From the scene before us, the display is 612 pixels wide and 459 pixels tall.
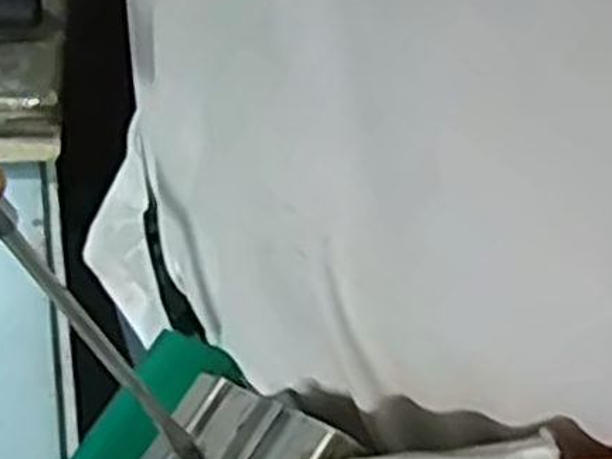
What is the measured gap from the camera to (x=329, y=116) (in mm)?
282

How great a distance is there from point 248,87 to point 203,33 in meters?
0.03

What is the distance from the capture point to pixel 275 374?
1.270 ft

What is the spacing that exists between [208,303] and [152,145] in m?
0.07

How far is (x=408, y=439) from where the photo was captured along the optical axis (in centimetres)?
35.6

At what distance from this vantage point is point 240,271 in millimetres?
366

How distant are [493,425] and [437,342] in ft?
0.17

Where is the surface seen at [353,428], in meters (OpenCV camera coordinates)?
(0.016, 0.073, 0.366)

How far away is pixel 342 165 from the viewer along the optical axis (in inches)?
11.39

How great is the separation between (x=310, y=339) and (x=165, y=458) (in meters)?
0.09

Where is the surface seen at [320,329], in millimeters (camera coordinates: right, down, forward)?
(4, 35, 347)

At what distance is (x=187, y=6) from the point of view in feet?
1.03

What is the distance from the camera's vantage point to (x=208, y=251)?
38.3cm

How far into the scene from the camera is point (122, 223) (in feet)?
1.68

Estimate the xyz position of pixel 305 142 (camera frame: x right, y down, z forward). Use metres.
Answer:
(-0.001, -0.026, 0.296)

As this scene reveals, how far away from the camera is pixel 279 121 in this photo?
0.30m
